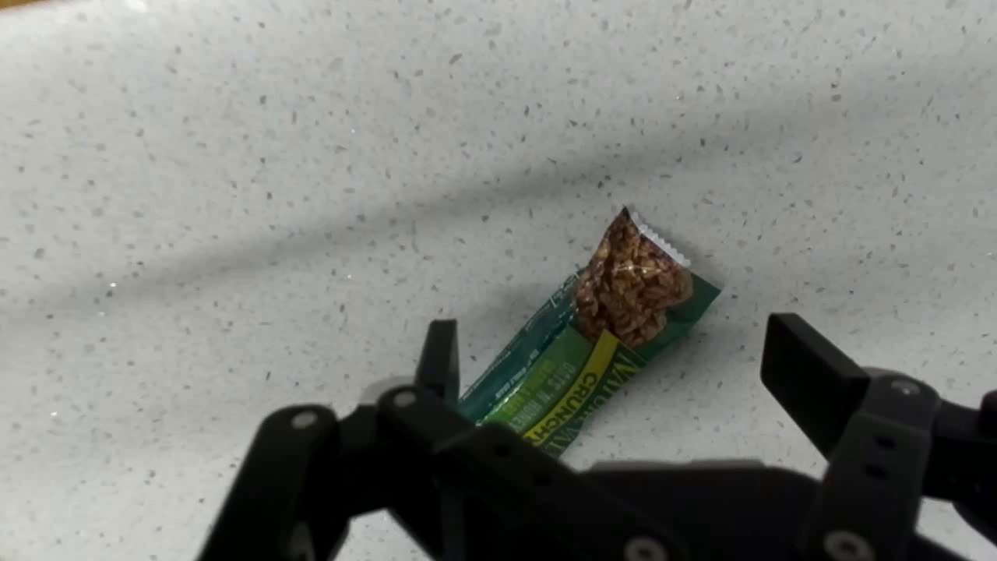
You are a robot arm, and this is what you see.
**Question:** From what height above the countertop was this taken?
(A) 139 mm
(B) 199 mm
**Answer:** B

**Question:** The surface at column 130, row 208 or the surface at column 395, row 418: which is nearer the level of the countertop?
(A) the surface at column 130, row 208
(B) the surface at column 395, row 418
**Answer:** A

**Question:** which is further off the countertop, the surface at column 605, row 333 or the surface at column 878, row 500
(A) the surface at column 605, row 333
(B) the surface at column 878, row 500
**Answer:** B

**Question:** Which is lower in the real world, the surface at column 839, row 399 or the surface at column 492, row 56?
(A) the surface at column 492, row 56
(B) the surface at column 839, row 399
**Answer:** A

